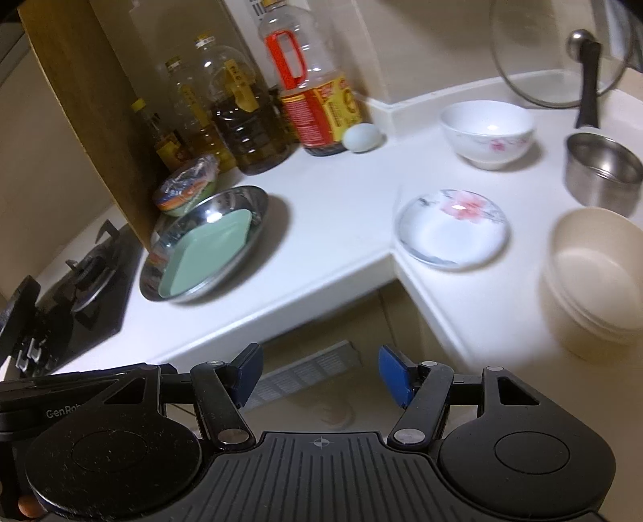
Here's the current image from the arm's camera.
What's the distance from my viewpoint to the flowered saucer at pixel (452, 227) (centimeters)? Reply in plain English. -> From the viewpoint of this photo, the flowered saucer at pixel (452, 227) is 27.5 cm away.
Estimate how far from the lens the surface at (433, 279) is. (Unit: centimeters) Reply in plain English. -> From where the picture was taken, the surface at (433, 279) is about 24.6 cm away.
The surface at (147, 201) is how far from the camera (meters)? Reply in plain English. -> The surface at (147, 201) has a depth from the camera of 0.507 m.
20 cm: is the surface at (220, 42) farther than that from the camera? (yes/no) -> Yes.
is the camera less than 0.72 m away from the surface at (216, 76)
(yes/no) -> Yes.
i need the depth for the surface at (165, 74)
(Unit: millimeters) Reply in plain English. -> In this image, the depth of the surface at (165, 74) is roughly 512 mm.
